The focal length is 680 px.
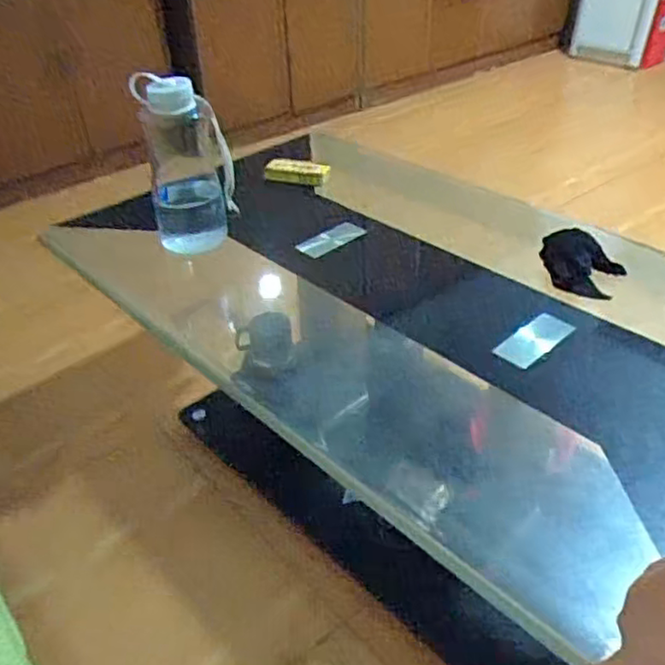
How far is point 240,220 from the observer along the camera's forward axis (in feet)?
3.843

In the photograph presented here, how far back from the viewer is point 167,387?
1436mm

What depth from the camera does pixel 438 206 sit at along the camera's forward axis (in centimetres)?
148.7

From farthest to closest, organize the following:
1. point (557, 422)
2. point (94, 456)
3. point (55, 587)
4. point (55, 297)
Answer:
point (55, 297) > point (94, 456) > point (55, 587) > point (557, 422)

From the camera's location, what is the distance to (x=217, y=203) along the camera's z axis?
1.143 m

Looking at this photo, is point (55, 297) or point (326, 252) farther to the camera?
point (55, 297)

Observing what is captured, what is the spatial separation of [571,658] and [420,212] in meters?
1.059

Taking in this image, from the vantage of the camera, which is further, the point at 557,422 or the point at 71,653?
the point at 71,653

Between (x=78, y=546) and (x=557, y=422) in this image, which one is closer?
(x=557, y=422)

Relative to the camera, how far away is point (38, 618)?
3.625 feet

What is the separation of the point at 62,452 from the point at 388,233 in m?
0.778

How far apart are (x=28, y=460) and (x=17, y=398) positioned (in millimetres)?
165

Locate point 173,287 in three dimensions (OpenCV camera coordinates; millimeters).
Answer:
(-288, -81, 1223)

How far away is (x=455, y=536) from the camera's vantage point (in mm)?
667

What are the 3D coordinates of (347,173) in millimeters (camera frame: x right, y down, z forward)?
(31, -332, 1417)

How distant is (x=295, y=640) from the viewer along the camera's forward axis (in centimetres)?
104.6

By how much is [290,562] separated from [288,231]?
576mm

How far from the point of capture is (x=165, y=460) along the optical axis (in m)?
1.326

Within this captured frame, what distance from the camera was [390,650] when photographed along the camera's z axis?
1031 millimetres

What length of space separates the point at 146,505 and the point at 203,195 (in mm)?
584

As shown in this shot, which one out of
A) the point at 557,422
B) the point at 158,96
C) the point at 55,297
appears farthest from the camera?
the point at 55,297

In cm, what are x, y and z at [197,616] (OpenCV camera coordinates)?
(-22.2, 46.5, 110.6)

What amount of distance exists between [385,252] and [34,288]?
997 millimetres
